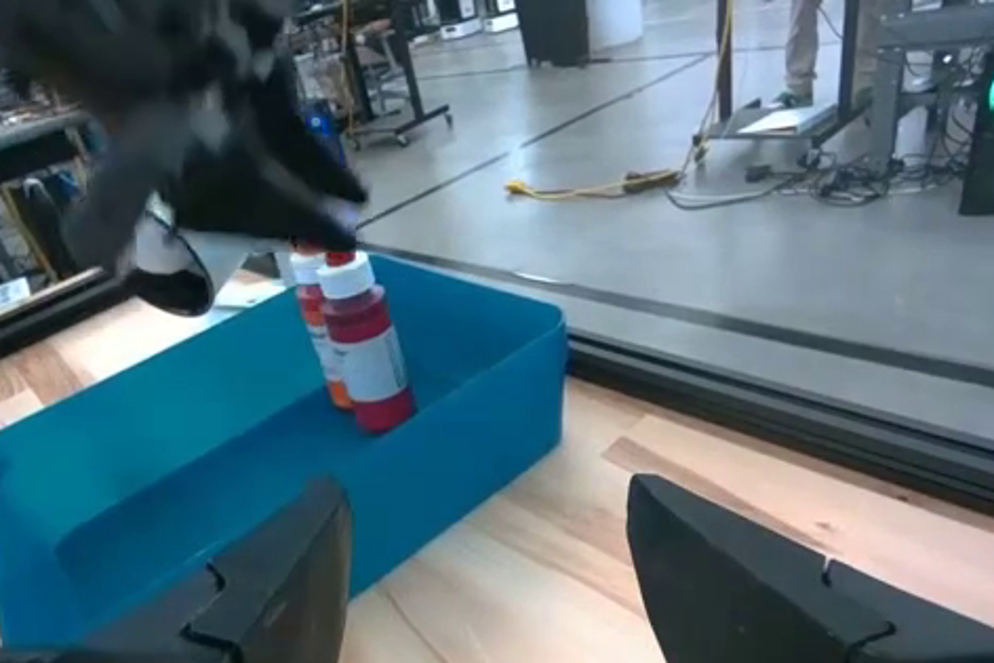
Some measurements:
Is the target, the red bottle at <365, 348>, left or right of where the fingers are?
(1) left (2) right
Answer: 1
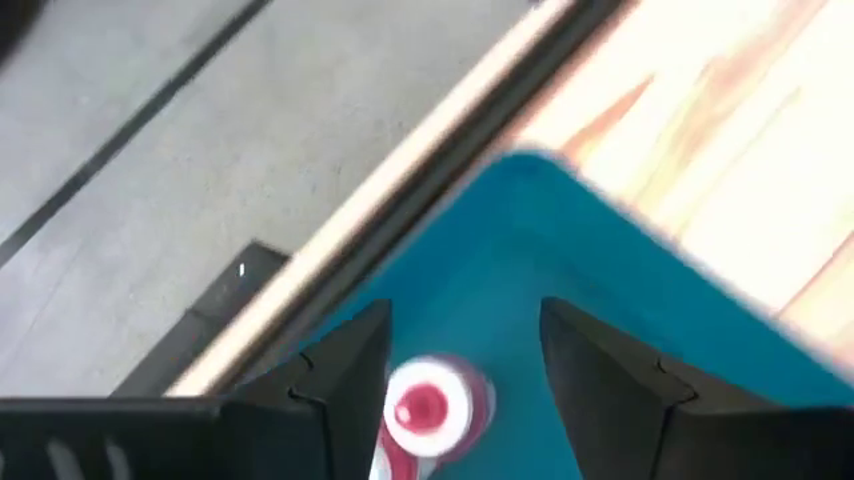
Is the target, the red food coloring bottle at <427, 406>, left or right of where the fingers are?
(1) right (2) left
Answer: 2
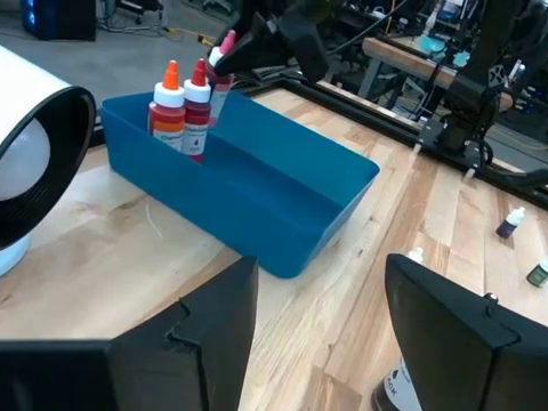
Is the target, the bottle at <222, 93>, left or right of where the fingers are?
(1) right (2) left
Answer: 2
